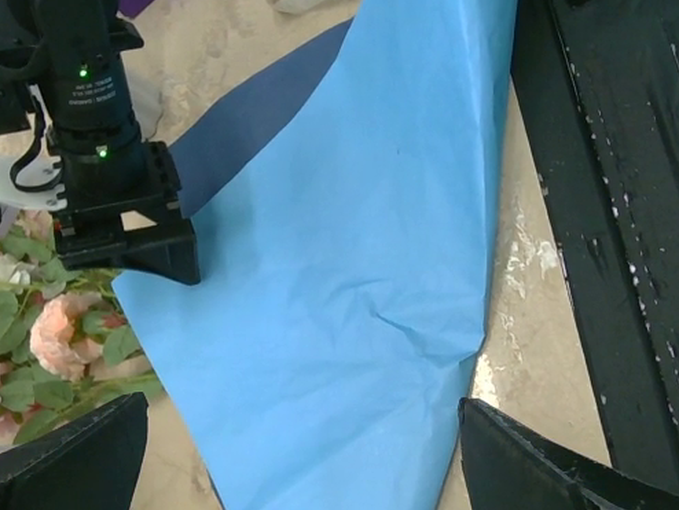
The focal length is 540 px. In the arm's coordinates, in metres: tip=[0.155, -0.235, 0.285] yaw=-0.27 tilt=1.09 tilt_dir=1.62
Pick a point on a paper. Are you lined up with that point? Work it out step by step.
Paper: pixel (314, 363)
Where the gripper would land if lowered vertically: (506, 406)
Error right in the picture ≈ -0.145 m
Error up in the picture ≈ 0.033 m
Picture right, in the arm's axes = (cos(yaw), sin(yaw)) = (cos(-0.27), sin(-0.27)) = (0.964, -0.267)
Picture up, in the arm's axes = (-sin(yaw), cos(yaw)) = (0.267, 0.964)
Move = error right * picture right + error up * picture up = -0.145 * (0.964, -0.267) + 0.033 * (0.267, 0.964) = (-0.131, 0.071) m
Goal = tip + move = (0.155, -0.235) + (-0.131, 0.071) = (0.024, -0.164) m
Length of the move = sqrt((-0.131)^2 + 0.071^2) = 0.149 m
Lined up (within 0.02 m)? 0.149 >= 0.02, so no
